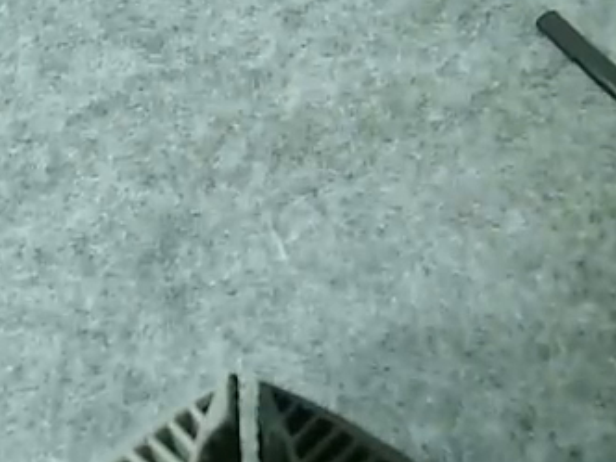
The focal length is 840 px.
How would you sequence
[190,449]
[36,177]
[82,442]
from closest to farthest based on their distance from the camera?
[190,449], [82,442], [36,177]

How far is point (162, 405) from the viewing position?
177mm

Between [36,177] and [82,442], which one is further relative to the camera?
[36,177]

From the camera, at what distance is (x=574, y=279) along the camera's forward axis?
0.560 feet

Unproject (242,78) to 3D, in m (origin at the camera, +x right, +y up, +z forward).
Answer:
(-0.016, 0.037, 0.205)

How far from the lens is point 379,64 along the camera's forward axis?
19.9 cm

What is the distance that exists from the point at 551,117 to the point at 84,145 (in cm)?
11.0

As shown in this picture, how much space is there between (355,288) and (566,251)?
45 mm

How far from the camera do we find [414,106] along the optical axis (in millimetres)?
193

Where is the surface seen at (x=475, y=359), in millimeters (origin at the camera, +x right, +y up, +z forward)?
(34, -26, 168)

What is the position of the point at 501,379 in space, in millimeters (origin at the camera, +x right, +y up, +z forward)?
(39, -30, 166)

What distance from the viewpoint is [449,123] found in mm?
190

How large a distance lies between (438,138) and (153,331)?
77 millimetres

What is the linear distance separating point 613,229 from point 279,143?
3.01 inches

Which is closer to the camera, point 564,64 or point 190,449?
point 190,449

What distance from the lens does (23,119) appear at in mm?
212

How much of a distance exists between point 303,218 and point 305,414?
2.96 inches

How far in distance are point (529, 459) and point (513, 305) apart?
0.102 ft

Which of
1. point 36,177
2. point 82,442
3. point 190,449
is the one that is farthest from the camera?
point 36,177

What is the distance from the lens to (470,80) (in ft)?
0.63

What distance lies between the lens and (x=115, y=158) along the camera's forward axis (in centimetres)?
20.2

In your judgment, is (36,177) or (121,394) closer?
(121,394)

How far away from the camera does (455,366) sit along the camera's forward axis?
16.9 cm
